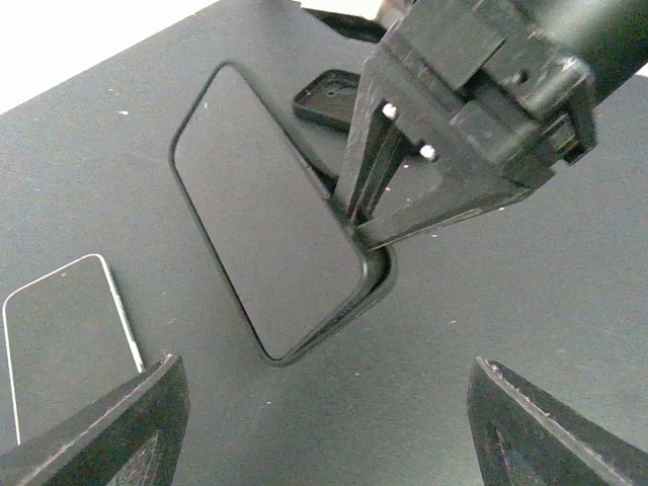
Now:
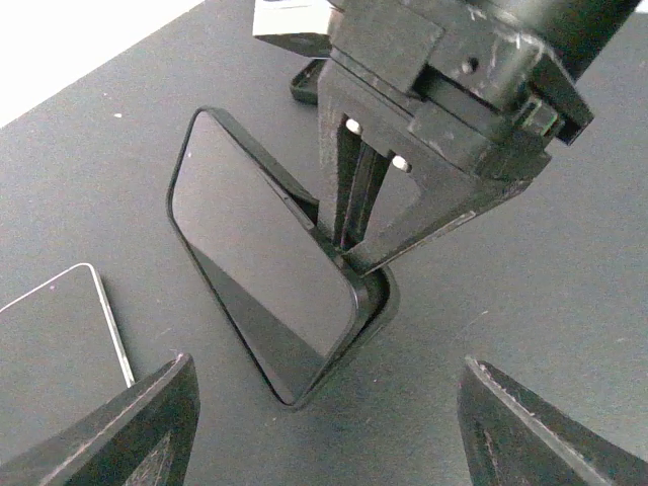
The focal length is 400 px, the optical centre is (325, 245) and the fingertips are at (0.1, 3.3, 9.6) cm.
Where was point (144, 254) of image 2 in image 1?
[151, 248]
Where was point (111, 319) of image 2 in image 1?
[121, 307]
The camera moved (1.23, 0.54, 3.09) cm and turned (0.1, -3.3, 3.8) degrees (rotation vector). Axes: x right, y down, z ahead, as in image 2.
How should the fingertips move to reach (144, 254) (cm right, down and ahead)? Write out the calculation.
Match in image 1: (151, 248)
Lens distortion: small
With the camera's turn undone = (151, 248) rotated by (-0.1, 3.3, -3.8) degrees = (178, 259)
Disparity in x = 178 - 144 = 34 px
Pixels from centre = 178 - 325 = -147 px
Depth = (focal length · move right - pixels from centre · move ahead) / disparity = (400 · 1.23 - (-147) · 3.09) / 34 = (492 - (-454.23)) / 34 = 946.23 / 34 = 27.8 cm
Right of the camera = (x - centre x) · depth / focal length = (144 - 325) · 27.8 / 400 = -12.6 cm
Down from the camera = (y - centre y) · depth / focal length = (254 - 245) · 27.8 / 400 = 0.6 cm
From the fingertips = (right, down, depth) - fingertips = (-12.6, 0.6, 27.8) - (0.1, 3.3, 9.6) = (-12.7, -2.7, 18.2) cm
Is that point where the fingertips would close? no
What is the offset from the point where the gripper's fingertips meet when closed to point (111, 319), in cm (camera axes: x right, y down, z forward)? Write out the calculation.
Match in image 1: (121, 307)
Lens distortion: small
With the camera's turn undone = (121, 307) rotated by (-0.1, 3.3, -3.8) degrees = (154, 318)
Disparity in x = 154 - 111 = 43 px
Pixels from centre = 154 - 325 = -171 px
Depth = (focal length · move right - pixels from centre · move ahead) / disparity = (400 · 1.23 - (-171) · 3.09) / 43 = (492 - (-528.39)) / 43 = 1020.39 / 43 = 23.7 cm
Right of the camera = (x - centre x) · depth / focal length = (111 - 325) · 23.7 / 400 = -12.7 cm
Down from the camera = (y - centre y) · depth / focal length = (319 - 245) · 23.7 / 400 = 4.4 cm
From the fingertips = (right, down, depth) - fingertips = (-12.7, 4.4, 23.7) - (0.1, 3.3, 9.6) = (-12.8, 1.1, 14.1) cm
Is that point where the fingertips would close? no
